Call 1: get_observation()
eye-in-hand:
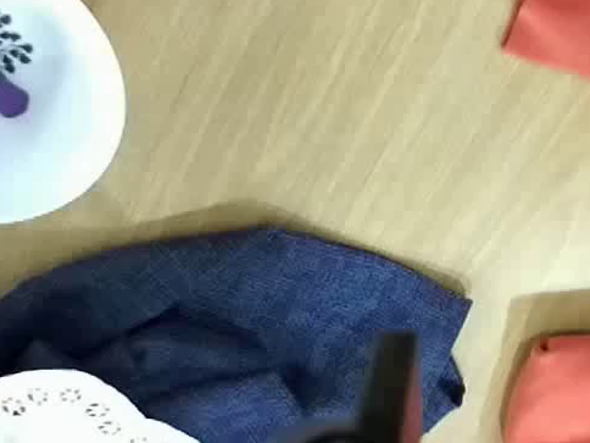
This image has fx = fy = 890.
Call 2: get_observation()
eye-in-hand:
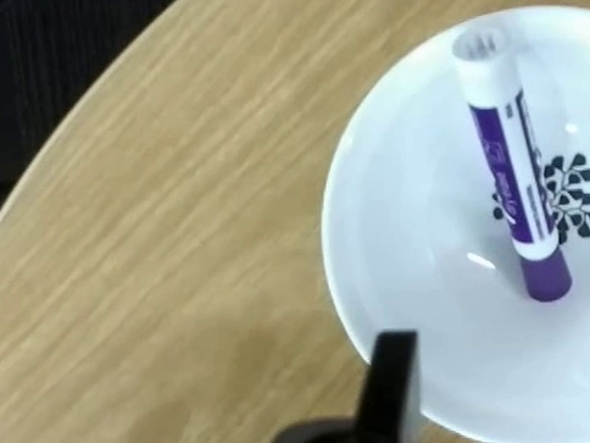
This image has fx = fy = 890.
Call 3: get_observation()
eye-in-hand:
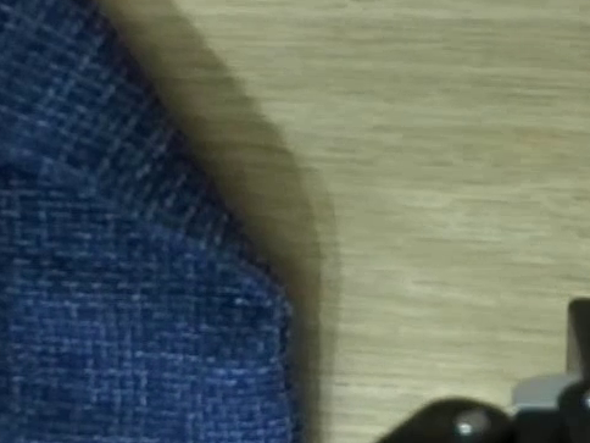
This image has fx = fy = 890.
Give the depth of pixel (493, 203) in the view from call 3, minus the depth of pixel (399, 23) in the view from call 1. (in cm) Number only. -34.4
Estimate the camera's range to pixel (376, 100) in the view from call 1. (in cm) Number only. 56.6
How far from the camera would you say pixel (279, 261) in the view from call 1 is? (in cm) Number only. 60.5
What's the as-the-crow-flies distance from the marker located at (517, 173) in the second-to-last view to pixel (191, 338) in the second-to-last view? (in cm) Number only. 17.0
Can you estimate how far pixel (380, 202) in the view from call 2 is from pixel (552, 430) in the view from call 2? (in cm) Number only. 10.2
